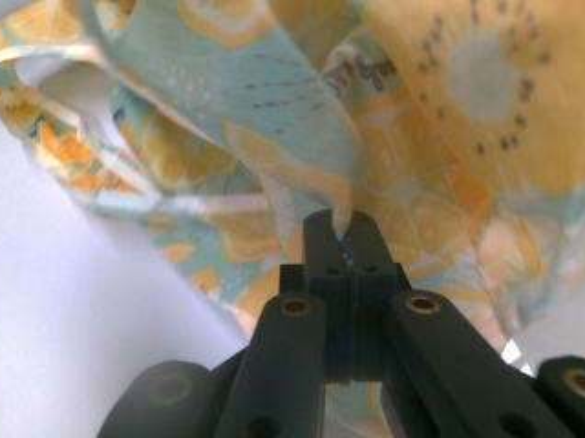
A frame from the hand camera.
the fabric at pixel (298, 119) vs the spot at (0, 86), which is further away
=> the spot at (0, 86)
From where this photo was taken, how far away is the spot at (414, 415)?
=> 0.065 metres
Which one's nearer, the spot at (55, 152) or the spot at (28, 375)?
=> the spot at (28, 375)
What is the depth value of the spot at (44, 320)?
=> 0.196 metres
